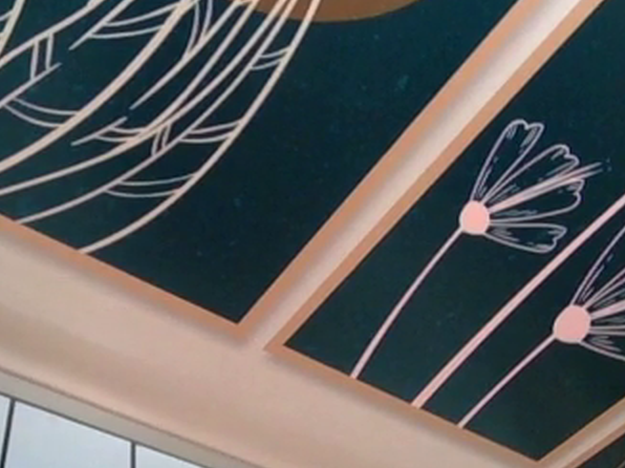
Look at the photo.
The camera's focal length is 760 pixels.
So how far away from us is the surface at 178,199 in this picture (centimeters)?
49.9 centimeters
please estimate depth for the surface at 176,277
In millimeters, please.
534 millimeters
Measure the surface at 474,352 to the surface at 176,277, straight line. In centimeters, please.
25.7 centimeters
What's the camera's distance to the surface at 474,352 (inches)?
24.9 inches
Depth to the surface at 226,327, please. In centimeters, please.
56.8 centimeters
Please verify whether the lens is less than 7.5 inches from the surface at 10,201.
No
